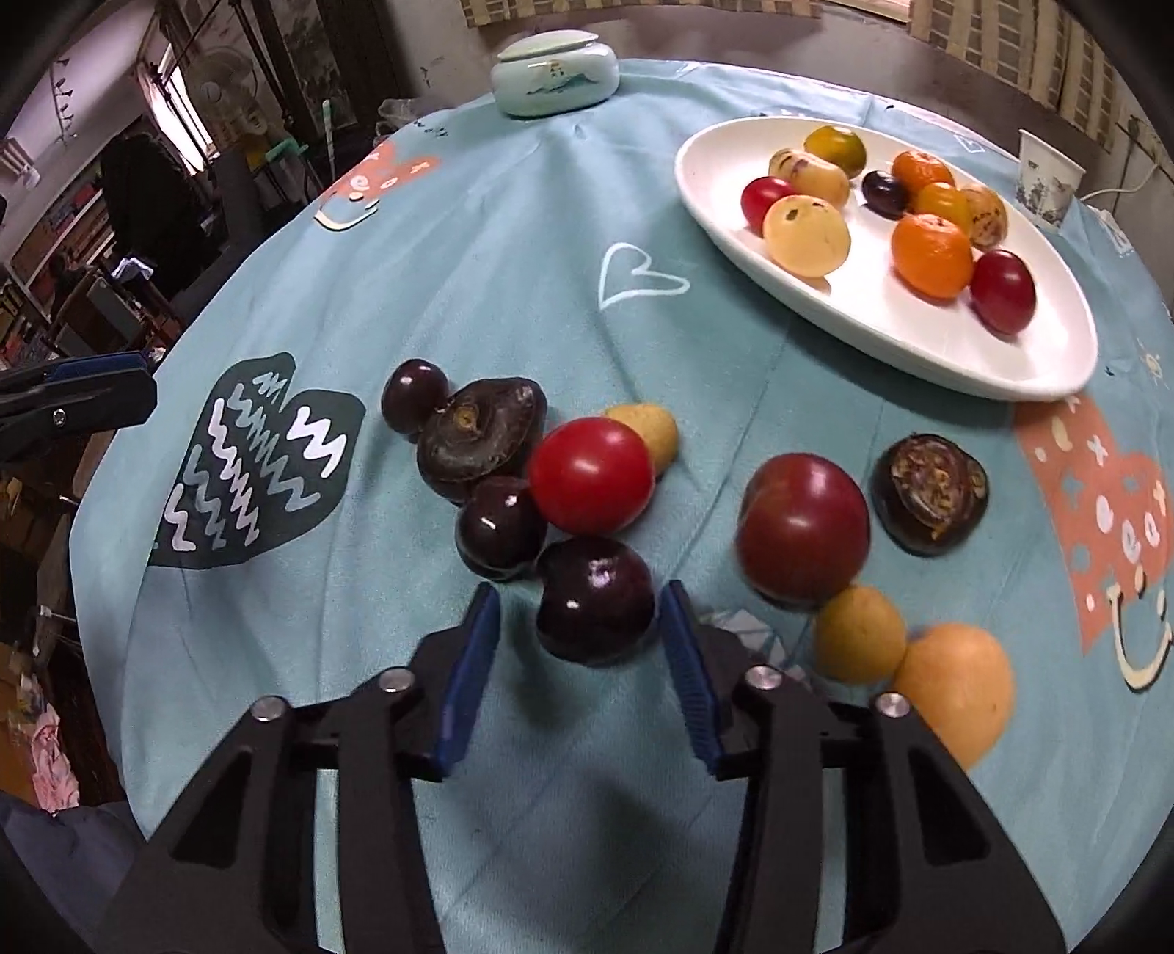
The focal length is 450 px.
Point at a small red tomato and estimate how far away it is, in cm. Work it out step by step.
Position in the image: (593, 478)
Edge pixels: (537, 503), (646, 449)
Span in the image = sqrt((646 - 537)**2 + (503 - 449)**2) = 122 px
Real span ~ 3.1 cm
Depth = focal length * real span / span in the image = 450 * 3.1 / 122 = 11.4 cm
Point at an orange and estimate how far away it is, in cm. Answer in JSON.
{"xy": [931, 249], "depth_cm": 13.5}
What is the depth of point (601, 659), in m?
0.112
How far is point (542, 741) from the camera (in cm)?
11.2
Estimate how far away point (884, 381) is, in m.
0.144
